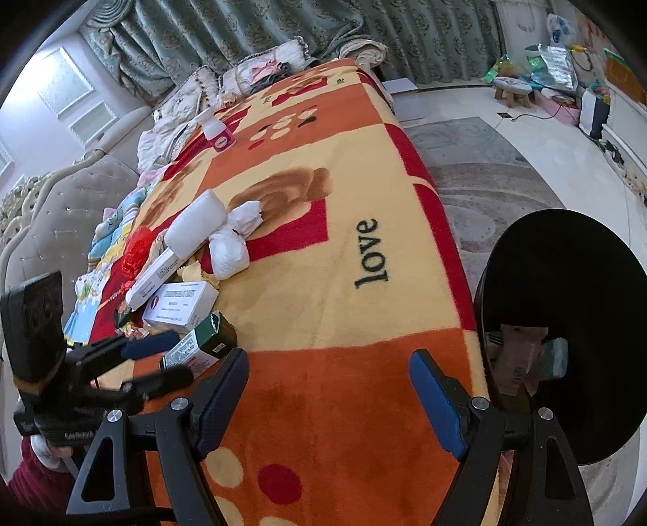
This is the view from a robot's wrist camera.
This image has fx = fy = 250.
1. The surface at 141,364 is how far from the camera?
22.1 centimetres.
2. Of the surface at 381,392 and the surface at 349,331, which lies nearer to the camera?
The surface at 381,392.
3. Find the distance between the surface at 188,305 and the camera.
19.3 centimetres.
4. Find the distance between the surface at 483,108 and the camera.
97.9 centimetres.
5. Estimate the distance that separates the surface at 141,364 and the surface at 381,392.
26.4 centimetres.
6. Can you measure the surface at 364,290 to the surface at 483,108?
164.1 centimetres.
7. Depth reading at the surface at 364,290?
16.0 centimetres.
